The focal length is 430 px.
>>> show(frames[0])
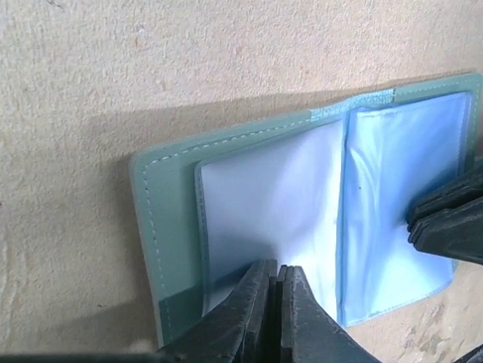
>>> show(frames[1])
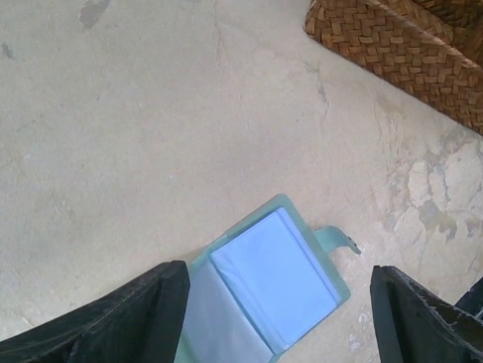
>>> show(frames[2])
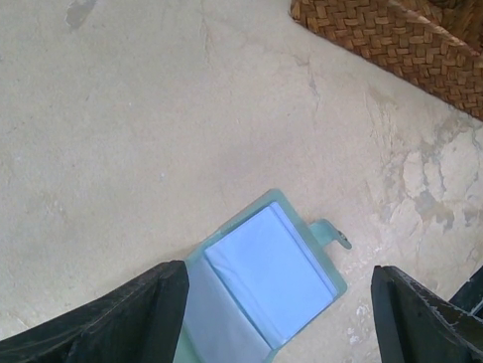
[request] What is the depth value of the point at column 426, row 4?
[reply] 41.1 centimeters.
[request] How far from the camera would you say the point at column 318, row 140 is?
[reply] 36.7 centimeters.
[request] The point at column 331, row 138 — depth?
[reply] 37.0 centimeters.
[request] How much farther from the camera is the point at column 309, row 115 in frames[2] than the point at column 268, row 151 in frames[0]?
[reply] 23.0 centimeters.
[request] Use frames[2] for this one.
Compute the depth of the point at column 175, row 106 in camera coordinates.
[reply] 34.4 centimeters.
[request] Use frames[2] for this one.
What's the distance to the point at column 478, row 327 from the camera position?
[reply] 8.1 centimeters.
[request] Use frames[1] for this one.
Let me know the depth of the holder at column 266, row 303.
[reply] 32.6 centimeters.
